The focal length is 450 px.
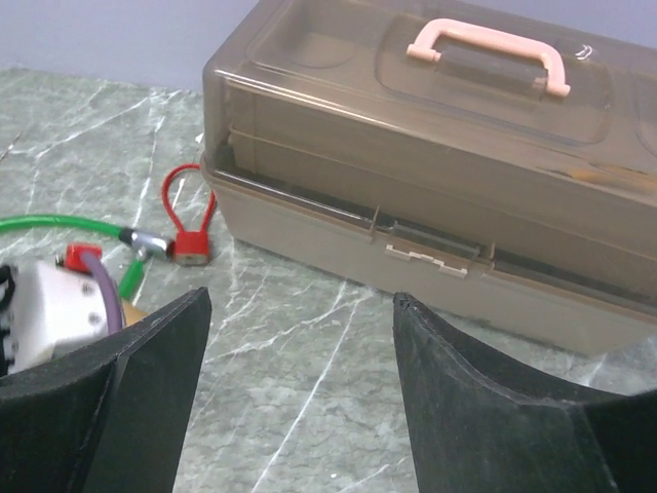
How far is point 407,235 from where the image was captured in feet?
1.211

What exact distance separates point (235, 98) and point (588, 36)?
30.2 cm

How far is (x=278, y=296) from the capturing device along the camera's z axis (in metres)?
0.452

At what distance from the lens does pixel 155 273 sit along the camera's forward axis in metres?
0.453

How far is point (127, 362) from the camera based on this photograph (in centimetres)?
8.5

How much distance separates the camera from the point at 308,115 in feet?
1.077

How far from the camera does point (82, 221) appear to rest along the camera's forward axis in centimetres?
47.4

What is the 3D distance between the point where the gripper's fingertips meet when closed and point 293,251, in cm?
31.1

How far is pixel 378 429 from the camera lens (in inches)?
15.31

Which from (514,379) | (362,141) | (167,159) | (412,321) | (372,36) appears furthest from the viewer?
(167,159)

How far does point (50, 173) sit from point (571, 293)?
0.561m

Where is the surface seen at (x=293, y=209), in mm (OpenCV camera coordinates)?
(-31, -33, 391)

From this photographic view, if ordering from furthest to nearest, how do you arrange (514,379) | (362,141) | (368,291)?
(368,291) > (362,141) > (514,379)

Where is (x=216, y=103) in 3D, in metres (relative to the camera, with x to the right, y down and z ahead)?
(-0.086, -0.109, 0.336)

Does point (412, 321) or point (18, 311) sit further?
point (18, 311)

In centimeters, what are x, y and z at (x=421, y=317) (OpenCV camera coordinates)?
(2.4, 1.8, 11.5)

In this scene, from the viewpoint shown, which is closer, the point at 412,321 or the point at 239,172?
the point at 412,321

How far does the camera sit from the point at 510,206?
33.5 cm

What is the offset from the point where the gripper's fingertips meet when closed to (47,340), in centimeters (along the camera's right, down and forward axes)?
(-15.2, 3.6, 10.1)

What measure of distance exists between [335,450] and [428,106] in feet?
0.938

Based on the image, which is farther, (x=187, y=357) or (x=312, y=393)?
(x=312, y=393)

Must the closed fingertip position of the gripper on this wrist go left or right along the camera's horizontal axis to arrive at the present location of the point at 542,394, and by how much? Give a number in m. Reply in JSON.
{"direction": "right", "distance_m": 0.042}

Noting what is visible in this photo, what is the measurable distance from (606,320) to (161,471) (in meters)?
0.389

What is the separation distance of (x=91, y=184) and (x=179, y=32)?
21.9cm

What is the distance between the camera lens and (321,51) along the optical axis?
1.120ft

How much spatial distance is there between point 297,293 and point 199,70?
0.345m

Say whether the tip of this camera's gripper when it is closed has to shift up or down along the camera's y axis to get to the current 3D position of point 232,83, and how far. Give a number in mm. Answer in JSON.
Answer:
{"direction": "up", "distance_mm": 136}
